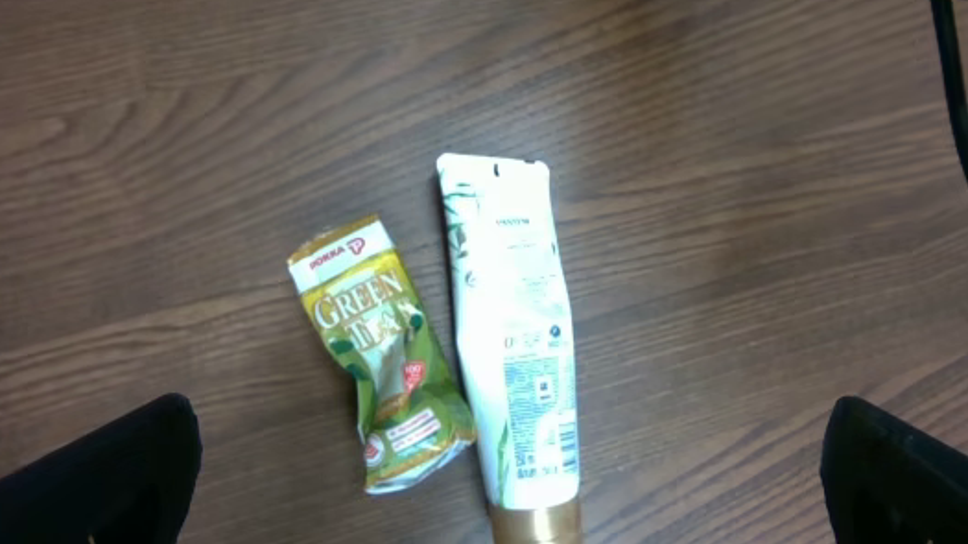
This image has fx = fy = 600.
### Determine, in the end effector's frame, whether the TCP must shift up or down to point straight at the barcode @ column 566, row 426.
down

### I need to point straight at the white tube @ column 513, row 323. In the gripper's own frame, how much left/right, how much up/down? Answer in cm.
0.6 centimetres right and 11.8 centimetres down

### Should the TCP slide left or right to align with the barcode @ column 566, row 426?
right

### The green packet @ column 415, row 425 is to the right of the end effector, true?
no

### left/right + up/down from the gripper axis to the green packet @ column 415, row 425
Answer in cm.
4.0 centimetres left and 13.9 centimetres down

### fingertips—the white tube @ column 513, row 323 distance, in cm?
22.4 centimetres

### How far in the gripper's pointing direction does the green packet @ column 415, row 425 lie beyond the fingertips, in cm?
13.9 centimetres

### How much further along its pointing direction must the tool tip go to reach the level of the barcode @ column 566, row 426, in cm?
15.9 centimetres

